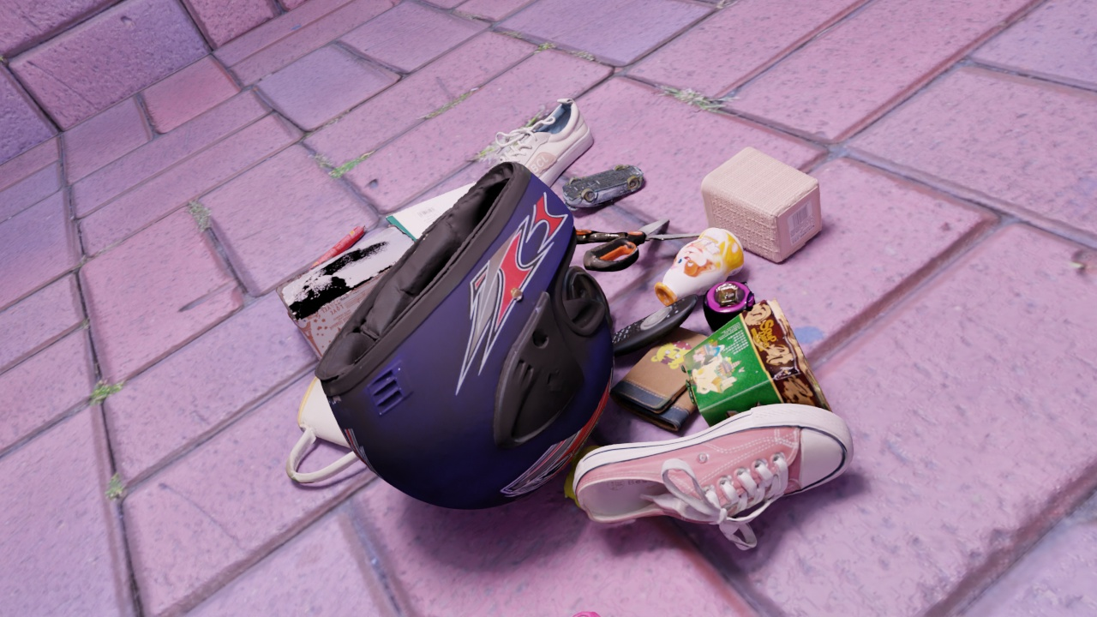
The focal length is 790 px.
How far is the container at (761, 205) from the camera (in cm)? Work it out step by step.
Edge pixels: (706, 174), (820, 231)
Actual size across the line of sight ≈ 15.0 cm
Size in the image = √((820 - 706)² + (231 - 174)²) = 127 px
Distance from the camera = focal length · actual size / size in the image = 790 · 15.0 / 127 = 93.3 cm
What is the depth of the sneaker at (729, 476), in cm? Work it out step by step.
Edge pixels: (579, 506), (851, 435)
Actual size across the line of sight ≈ 23.5 cm
Size in the image = √((851 - 579)² + (506 - 435)²) = 281 px
Distance from the camera = focal length · actual size / size in the image = 790 · 23.5 / 281 = 66.1 cm
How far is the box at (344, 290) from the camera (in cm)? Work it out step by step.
Edge pixels: (396, 227), (305, 340)
Actual size across the line of sight ≈ 19.0 cm
Size in the image = √((396 - 305)² + (340 - 227)²) = 145 px
Distance from the camera = focal length · actual size / size in the image = 790 · 19.0 / 145 = 103.5 cm
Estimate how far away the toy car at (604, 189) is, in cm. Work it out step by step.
Edge pixels: (563, 198), (644, 175)
Actual size across the line of sight ≈ 11.9 cm
Size in the image = √((644 - 563)² + (198 - 175)²) = 84 px
Distance from the camera = focal length · actual size / size in the image = 790 · 11.9 / 84 = 111.9 cm
